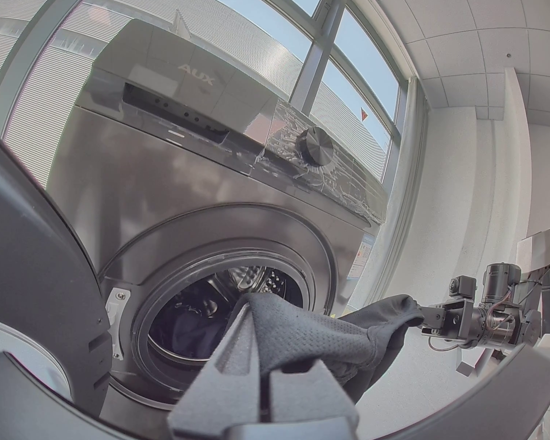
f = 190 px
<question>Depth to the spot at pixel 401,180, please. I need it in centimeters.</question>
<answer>I'd estimate 171.4 cm.</answer>
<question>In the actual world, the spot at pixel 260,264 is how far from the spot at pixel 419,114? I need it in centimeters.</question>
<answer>I get 269.0 cm.</answer>
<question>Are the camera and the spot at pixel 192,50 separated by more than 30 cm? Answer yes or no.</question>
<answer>No</answer>
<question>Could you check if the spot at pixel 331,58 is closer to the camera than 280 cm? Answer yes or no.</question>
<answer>Yes</answer>
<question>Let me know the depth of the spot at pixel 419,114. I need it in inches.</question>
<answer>Estimated at 69.7 in.</answer>
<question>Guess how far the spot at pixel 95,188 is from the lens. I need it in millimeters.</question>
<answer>Estimated at 138 mm.</answer>
